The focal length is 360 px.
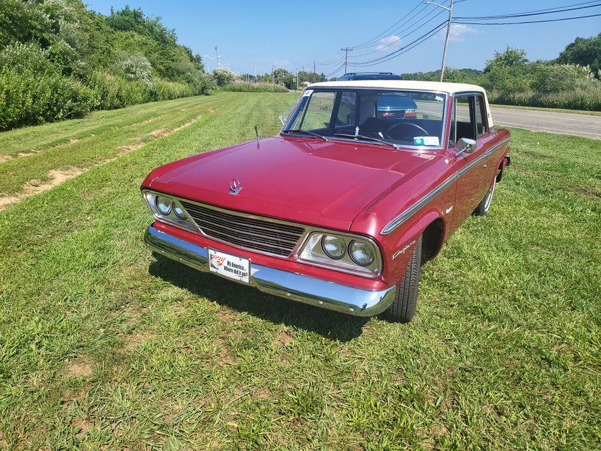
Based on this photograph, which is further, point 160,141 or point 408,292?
point 160,141

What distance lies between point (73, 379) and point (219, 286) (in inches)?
46.4

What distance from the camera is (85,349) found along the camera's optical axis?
2268 mm

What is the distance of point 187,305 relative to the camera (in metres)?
2.73

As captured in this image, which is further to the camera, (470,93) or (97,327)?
(470,93)

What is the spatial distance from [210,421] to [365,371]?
93cm

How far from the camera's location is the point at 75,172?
6719 millimetres

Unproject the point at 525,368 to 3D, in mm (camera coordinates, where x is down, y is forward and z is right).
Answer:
(872, 2170, 1372)

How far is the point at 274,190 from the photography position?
2.19m

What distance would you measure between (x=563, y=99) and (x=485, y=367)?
31.3 m

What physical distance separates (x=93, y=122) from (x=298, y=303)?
14127 mm

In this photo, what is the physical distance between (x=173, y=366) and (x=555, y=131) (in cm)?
1586

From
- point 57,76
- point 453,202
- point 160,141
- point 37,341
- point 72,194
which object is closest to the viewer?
point 37,341

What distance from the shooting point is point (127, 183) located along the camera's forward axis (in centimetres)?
591

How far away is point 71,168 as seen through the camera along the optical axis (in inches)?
272

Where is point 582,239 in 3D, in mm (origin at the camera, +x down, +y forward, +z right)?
(156, 3959, 3142)

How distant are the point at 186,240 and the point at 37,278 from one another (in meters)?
1.55

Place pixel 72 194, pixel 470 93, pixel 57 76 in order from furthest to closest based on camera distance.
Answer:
1. pixel 57 76
2. pixel 72 194
3. pixel 470 93

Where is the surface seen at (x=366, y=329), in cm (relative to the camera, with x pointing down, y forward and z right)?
(74, 254, 47)

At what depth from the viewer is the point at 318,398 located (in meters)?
1.97

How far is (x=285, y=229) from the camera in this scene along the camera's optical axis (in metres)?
2.10

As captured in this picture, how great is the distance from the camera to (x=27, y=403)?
6.14 feet

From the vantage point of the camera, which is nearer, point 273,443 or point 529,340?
point 273,443
